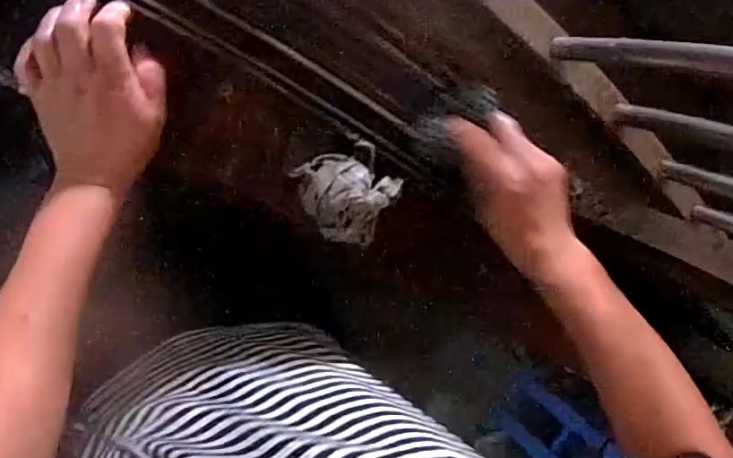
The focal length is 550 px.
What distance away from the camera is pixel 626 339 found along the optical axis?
368mm

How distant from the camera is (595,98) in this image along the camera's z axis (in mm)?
502

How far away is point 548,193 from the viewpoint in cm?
40.6

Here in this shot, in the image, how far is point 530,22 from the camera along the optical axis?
0.456 meters

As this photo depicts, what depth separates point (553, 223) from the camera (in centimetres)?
40.4

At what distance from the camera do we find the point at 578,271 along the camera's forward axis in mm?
396
